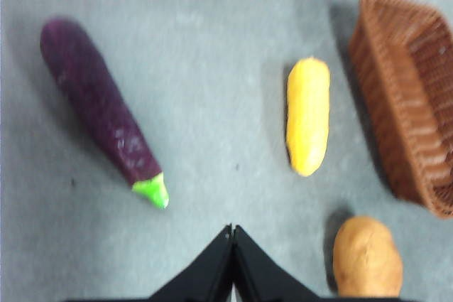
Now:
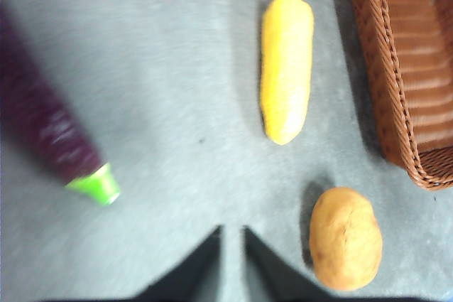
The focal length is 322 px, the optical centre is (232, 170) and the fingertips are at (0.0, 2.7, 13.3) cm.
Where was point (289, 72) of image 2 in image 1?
[311, 116]
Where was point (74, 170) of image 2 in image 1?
[140, 174]
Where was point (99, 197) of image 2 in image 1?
[157, 199]
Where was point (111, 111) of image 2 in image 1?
[167, 138]
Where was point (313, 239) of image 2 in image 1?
[336, 262]
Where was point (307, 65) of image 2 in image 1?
[325, 112]
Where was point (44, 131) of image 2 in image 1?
[121, 142]
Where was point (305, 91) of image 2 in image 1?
[324, 132]
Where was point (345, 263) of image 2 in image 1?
[367, 281]
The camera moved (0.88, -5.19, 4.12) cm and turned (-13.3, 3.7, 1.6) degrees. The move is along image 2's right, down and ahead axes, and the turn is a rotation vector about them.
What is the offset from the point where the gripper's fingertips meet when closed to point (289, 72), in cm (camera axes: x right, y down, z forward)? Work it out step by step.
In image 1: (311, 116)
Lens distortion: small
Without the rotation = (311, 116) rotated by (13.3, -3.7, -1.6) degrees = (291, 34)
Disparity in y = 34 - 72 = -38 px
Pixels from centre = 34 - 170 = -136 px
Depth = (focal length * move down - pixels from centre * move ahead) / disparity = (322 * (-5.19) - (-136) * 4.12) / (-38) = (-1671.18 - (-560.32)) / (-38) = -1110.86 / (-38) = 29.2 cm
Right of the camera = (x - centre x) * depth / focal length = (289 - 232) * 29.2 / 322 = 5.2 cm
Down from the camera = (y - centre y) * depth / focal length = (72 - 170) * 29.2 / 322 = -8.9 cm
Offset = (right, down, depth) - fingertips = (5.2, -8.9, 29.2) - (0.0, 2.7, 13.3) = (5.2, -11.6, 15.9) cm
If I closed now, would that point be between the fingertips? no
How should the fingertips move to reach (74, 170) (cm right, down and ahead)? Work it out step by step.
In image 1: (140, 174)
Lens distortion: small
Without the rotation = (140, 174) rotated by (13.3, -3.7, -1.6) degrees = (114, 100)
Disparity in y = 100 - 170 = -70 px
Pixels from centre = 100 - 170 = -70 px
Depth = (focal length * move down - pixels from centre * move ahead) / disparity = (322 * (-5.19) - (-70) * 4.12) / (-70) = (-1671.18 - (-288.4)) / (-70) = -1382.78 / (-70) = 19.8 cm
Right of the camera = (x - centre x) * depth / focal length = (74 - 232) * 19.8 / 322 = -9.7 cm
Down from the camera = (y - centre y) * depth / focal length = (170 - 170) * 19.8 / 322 = 0.0 cm
Offset = (right, down, depth) - fingertips = (-9.7, 0.0, 19.8) - (0.0, 2.7, 13.3) = (-9.7, -2.7, 6.5) cm
If I closed now, would that point be between the fingertips? no
